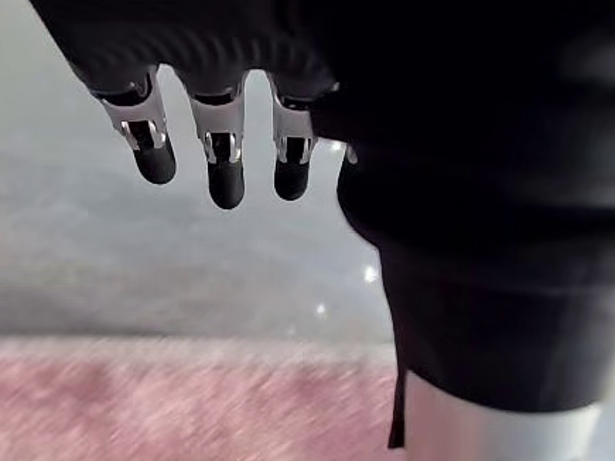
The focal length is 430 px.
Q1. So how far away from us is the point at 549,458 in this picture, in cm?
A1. Around 6.9 cm.

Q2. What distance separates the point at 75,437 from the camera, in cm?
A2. Around 13.9 cm.

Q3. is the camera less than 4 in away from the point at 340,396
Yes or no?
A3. No.

